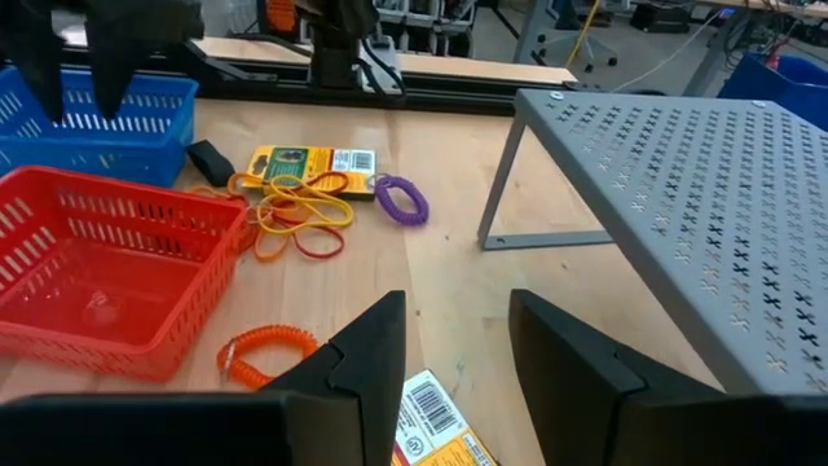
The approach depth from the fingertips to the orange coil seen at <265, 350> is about 0.12 meters.
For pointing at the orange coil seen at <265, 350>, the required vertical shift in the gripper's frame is down.
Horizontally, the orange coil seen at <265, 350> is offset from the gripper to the left.
